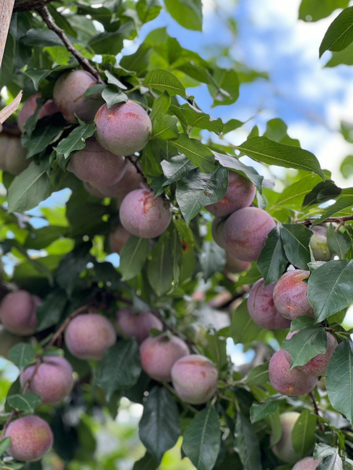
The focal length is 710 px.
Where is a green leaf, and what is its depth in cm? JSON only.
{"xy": [280, 154], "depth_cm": 59.8}
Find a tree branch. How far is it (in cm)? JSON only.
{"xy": [67, 42], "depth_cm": 64.8}
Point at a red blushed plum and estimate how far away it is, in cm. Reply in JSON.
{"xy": [96, 165], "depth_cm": 64.7}
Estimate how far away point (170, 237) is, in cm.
72.9
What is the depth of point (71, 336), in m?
0.774
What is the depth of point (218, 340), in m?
0.756
